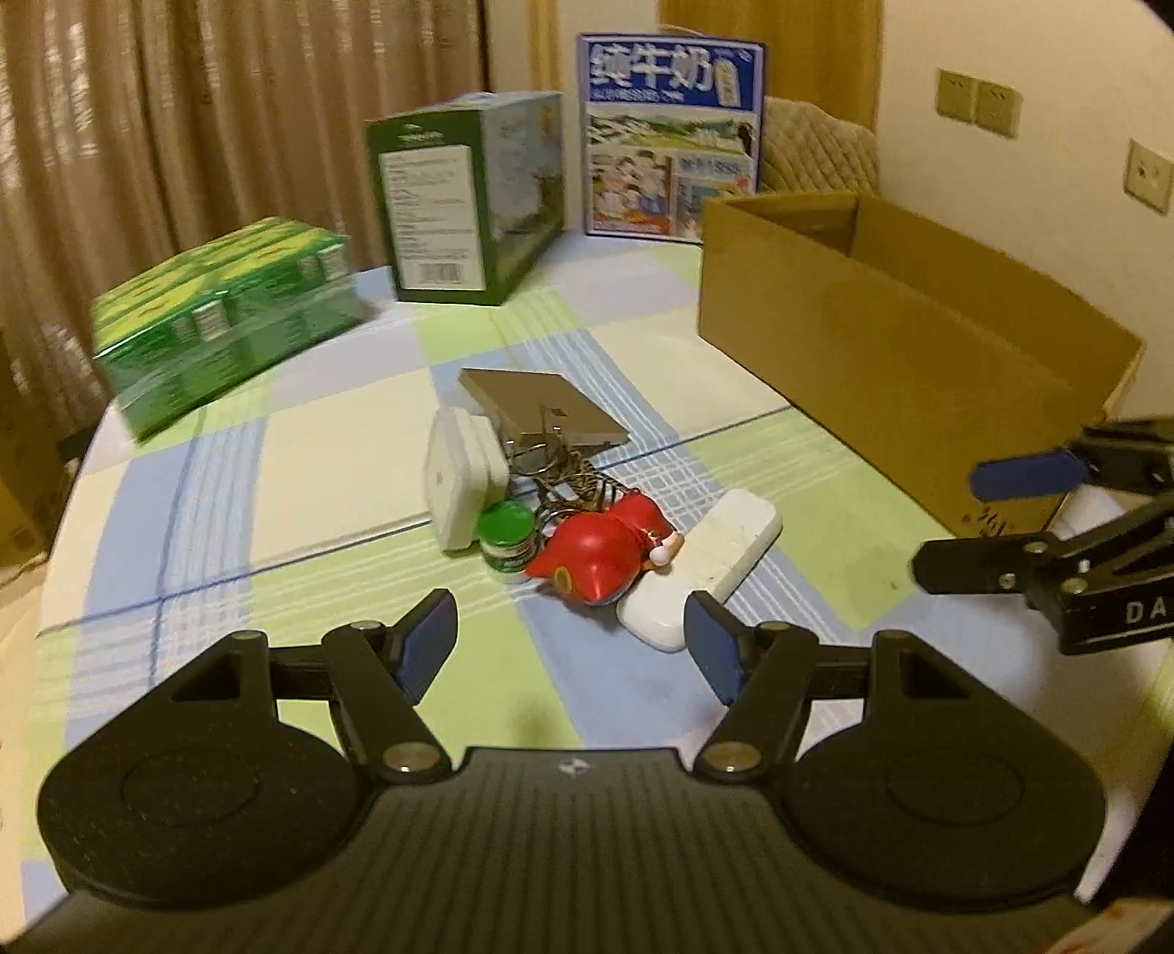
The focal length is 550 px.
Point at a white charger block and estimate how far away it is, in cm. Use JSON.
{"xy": [459, 478], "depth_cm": 26.5}
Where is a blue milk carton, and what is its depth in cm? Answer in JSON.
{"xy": [672, 140], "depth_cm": 57.4}
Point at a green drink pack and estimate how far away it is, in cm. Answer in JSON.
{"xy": [228, 316], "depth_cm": 40.0}
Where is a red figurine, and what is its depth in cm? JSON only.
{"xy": [599, 552], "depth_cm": 24.9}
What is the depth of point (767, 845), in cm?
4.5
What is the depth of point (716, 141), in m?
0.561
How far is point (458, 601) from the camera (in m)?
0.276
